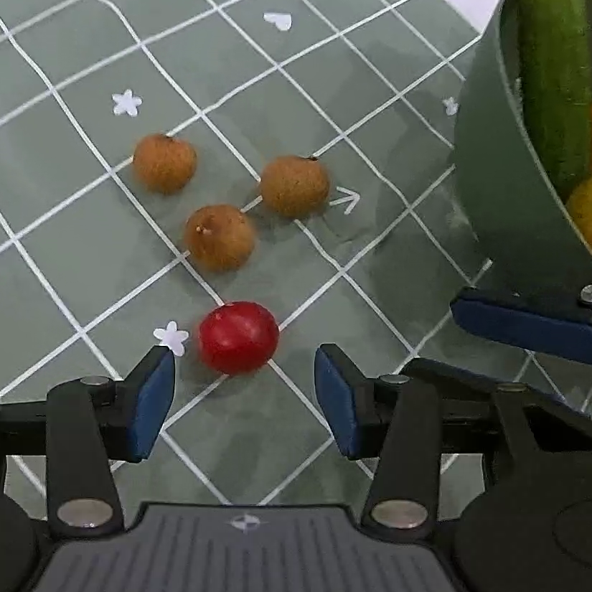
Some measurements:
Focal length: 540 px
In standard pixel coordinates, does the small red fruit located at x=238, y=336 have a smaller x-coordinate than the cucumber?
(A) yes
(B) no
A
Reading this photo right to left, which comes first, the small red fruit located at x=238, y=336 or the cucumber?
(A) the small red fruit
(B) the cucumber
B
